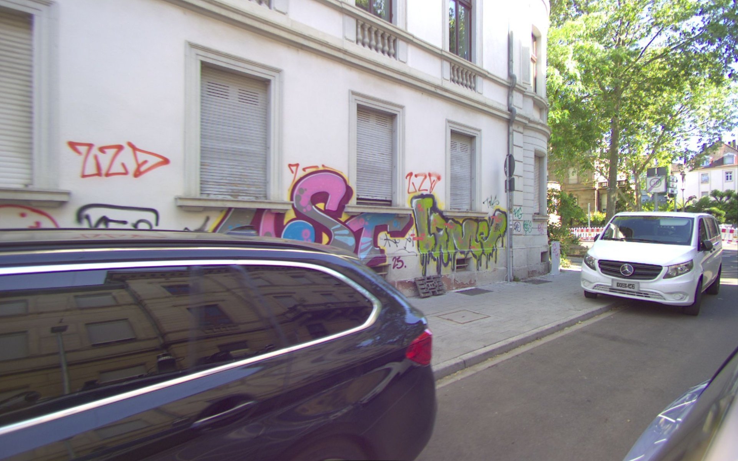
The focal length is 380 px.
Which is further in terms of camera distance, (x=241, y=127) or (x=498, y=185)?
(x=498, y=185)

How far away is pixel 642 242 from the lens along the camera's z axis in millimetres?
7498

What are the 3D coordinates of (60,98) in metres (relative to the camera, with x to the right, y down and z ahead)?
(-3.43, -1.42, 4.20)

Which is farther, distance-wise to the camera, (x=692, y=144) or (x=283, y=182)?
(x=692, y=144)

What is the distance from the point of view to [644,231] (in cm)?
908

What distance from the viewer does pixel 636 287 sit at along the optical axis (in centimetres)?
705

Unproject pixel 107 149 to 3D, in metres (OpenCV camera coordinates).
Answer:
(-3.12, -0.93, 4.51)

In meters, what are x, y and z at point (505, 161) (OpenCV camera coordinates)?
(3.67, -1.79, 10.28)

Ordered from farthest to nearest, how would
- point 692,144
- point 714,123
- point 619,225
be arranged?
point 692,144
point 714,123
point 619,225

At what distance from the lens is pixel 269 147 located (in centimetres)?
594

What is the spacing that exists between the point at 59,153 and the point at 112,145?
51 cm

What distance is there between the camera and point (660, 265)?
22.5 feet

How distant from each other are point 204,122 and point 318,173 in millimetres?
1925

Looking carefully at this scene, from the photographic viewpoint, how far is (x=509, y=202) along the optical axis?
985cm

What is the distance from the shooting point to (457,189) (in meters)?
9.17

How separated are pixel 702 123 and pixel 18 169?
4576 cm

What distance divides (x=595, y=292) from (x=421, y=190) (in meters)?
4.16

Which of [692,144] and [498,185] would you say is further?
[692,144]

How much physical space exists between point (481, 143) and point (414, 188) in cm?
271

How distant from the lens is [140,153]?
4733mm

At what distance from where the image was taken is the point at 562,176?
45055 millimetres

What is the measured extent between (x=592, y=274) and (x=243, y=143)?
6955 mm

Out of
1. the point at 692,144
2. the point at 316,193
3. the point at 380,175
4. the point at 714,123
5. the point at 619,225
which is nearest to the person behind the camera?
the point at 316,193
